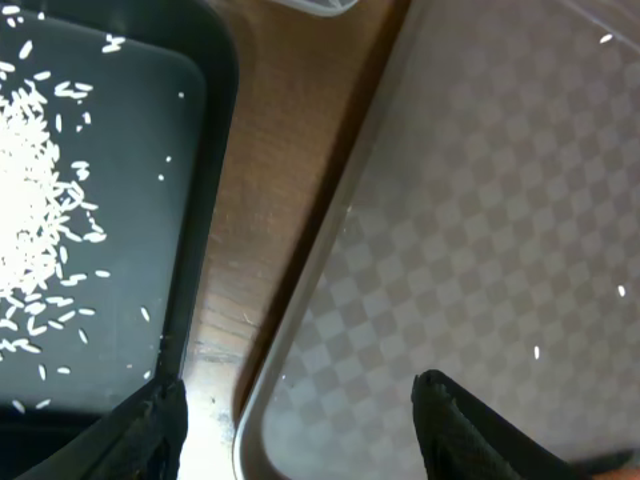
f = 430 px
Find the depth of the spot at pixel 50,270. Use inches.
The depth is 6.7 in.
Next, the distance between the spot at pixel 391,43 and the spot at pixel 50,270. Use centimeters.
About 17.7 cm, straight-line.
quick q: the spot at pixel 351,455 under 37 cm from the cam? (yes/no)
yes
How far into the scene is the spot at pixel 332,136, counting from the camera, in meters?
I'd estimate 0.196 m.
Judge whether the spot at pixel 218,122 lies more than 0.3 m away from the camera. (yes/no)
no
